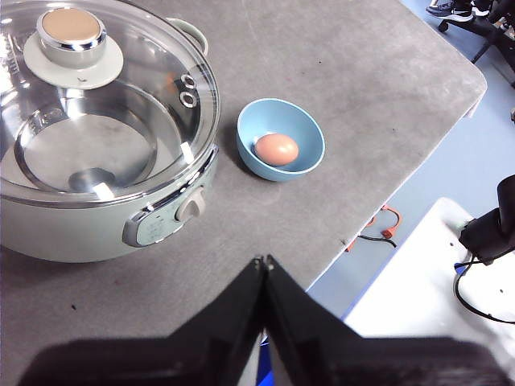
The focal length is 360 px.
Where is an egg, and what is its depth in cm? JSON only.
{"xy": [276, 149], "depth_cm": 45.6}
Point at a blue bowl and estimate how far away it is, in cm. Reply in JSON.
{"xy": [269, 116], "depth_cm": 49.8}
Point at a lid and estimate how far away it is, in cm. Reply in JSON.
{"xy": [118, 121], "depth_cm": 42.2}
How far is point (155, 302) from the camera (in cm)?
37.6
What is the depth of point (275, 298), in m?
0.097
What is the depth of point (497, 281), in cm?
56.1
